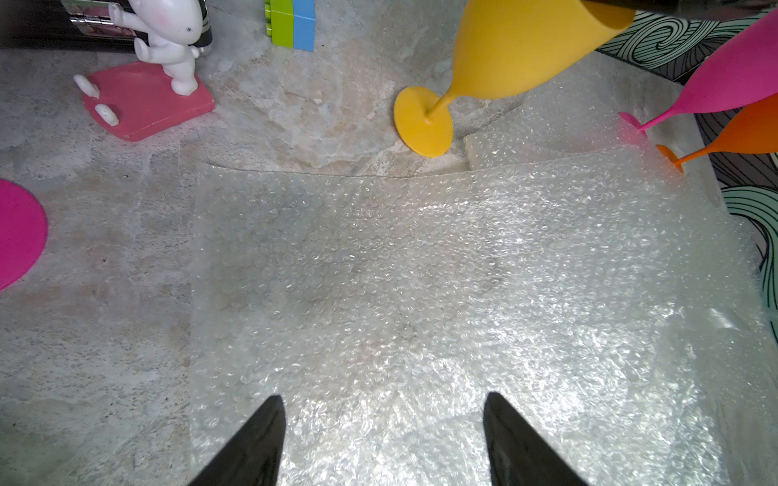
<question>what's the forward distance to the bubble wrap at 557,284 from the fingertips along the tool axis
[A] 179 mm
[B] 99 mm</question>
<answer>[A]</answer>
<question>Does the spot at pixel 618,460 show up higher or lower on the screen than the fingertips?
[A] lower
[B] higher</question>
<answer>[A]</answer>
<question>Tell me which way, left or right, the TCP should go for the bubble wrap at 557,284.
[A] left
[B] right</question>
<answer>[B]</answer>
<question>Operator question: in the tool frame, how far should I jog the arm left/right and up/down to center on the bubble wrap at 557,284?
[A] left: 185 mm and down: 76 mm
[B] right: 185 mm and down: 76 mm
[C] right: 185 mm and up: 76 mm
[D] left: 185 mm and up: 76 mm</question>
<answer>[B]</answer>
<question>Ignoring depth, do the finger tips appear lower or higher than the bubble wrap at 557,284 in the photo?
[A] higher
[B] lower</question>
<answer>[B]</answer>
